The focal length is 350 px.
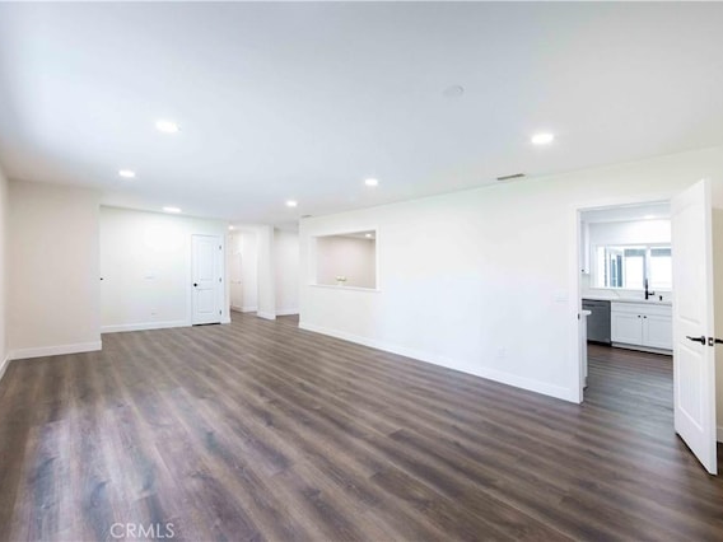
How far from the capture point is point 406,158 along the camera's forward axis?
3524mm

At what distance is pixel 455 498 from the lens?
2.15 metres

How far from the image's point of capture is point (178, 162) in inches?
153

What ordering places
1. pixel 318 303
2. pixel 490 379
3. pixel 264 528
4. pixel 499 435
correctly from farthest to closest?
1. pixel 318 303
2. pixel 490 379
3. pixel 499 435
4. pixel 264 528

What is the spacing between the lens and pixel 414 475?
94.4 inches

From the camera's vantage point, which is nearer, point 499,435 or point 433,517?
point 433,517

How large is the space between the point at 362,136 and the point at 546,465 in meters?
2.94

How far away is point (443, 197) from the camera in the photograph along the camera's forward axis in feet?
16.7

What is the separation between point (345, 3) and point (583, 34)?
114 cm

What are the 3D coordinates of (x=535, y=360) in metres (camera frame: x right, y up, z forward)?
(2.06, -1.06, 4.05)

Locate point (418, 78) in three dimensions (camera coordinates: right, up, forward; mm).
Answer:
(342, 1146, 2067)

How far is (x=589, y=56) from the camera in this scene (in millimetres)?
1787

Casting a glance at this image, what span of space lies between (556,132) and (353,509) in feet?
10.1

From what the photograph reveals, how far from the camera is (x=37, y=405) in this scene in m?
3.67

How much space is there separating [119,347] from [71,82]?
5.20 metres

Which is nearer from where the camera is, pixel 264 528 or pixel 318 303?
pixel 264 528

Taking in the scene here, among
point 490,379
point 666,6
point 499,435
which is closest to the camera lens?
point 666,6

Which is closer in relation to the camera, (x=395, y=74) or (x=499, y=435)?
(x=395, y=74)

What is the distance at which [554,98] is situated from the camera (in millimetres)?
2233

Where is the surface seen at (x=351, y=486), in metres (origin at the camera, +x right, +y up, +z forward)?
(-0.06, -1.41, 2.28)

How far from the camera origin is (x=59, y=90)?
2.37 m

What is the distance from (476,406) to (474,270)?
1.85 meters

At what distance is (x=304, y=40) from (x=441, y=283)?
3935 mm
